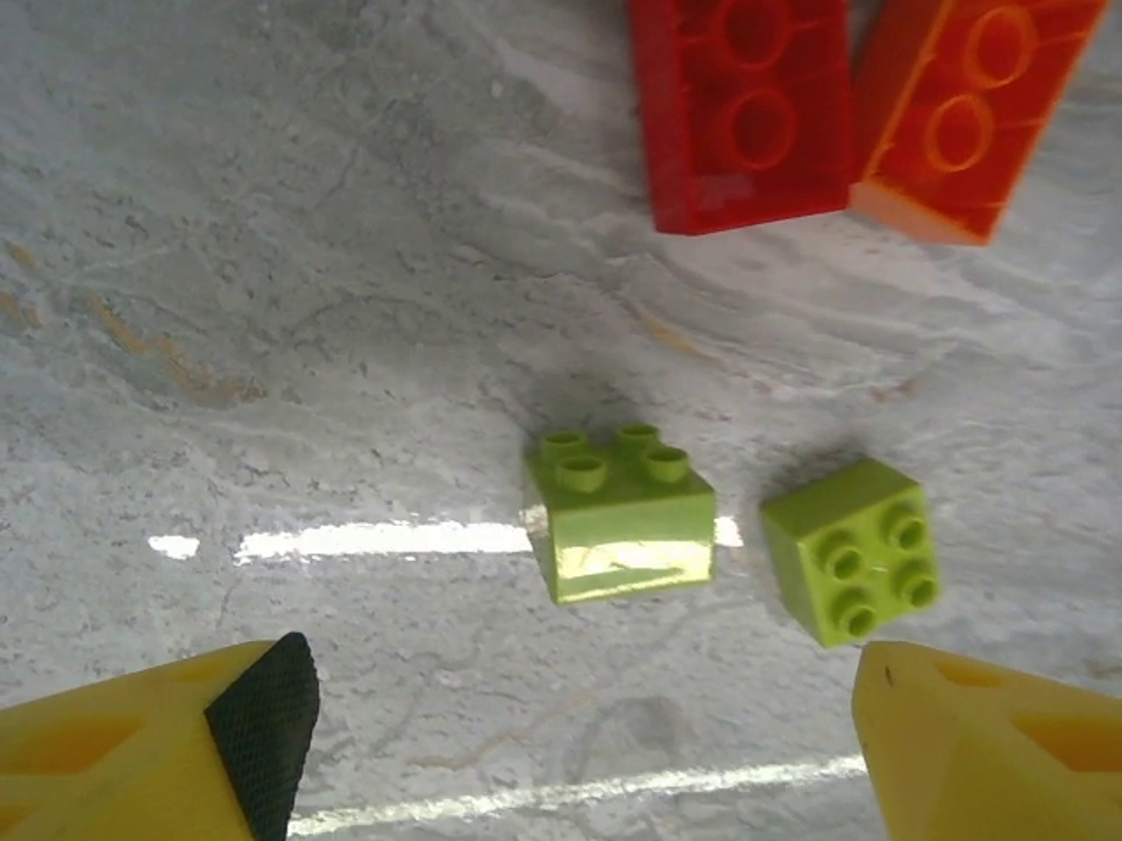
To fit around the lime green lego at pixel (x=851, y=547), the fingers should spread 3.6 centimetres.
